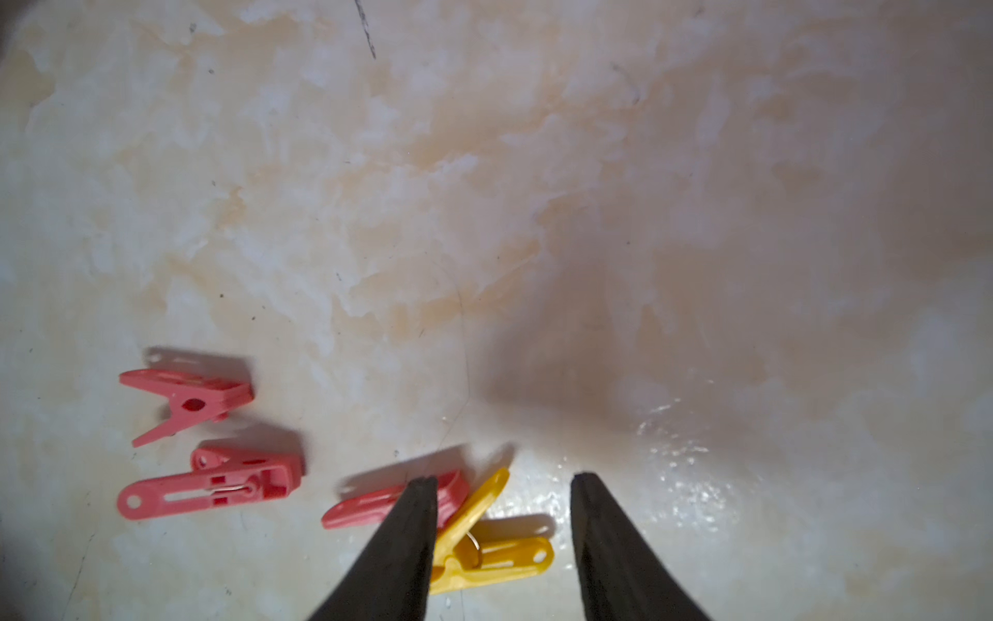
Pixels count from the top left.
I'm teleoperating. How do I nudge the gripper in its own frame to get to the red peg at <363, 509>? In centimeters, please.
left by 5.5, down by 3.2, forward by 2.1
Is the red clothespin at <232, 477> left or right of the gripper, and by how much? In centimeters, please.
left by 10.5
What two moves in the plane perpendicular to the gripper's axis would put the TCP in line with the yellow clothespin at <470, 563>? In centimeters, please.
left by 1.5, down by 4.0
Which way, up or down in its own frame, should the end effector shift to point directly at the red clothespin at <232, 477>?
down
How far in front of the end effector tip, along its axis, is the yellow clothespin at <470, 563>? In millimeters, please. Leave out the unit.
9
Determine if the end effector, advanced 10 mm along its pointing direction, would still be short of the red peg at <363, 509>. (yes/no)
yes
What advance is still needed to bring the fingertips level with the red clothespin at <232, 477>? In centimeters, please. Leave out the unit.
2.7
